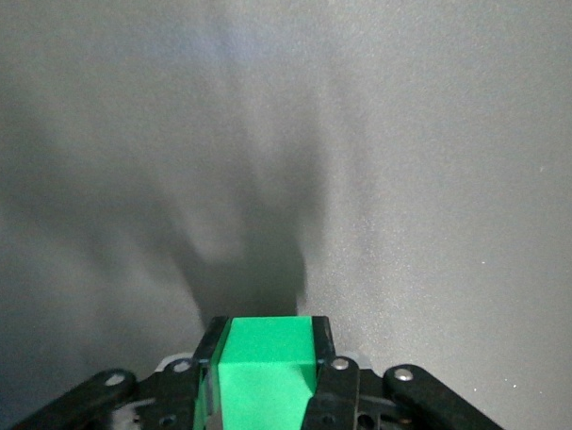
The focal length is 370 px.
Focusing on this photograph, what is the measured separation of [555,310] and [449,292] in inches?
2.33

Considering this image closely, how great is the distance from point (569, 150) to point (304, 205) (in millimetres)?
120

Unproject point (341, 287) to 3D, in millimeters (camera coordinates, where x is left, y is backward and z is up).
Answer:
(-27, -174, -35)

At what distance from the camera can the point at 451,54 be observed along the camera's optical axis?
144 millimetres

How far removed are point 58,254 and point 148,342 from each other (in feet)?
0.192

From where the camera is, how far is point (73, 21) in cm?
13.6

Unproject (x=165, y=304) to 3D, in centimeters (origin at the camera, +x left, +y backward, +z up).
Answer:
(5.7, -17.4, -4.2)

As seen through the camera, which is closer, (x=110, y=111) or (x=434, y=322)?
(x=110, y=111)

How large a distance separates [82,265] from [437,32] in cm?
18.1

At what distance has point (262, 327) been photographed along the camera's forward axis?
144 millimetres

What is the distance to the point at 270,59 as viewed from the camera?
0.143m

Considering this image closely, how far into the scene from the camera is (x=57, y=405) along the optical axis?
100 millimetres

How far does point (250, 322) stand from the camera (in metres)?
0.148

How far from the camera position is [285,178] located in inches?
6.20

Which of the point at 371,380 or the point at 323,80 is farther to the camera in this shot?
the point at 323,80

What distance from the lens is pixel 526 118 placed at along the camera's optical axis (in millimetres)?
153

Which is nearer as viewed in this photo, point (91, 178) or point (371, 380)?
point (371, 380)

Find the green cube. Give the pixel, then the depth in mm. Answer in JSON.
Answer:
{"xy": [264, 372], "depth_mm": 123}
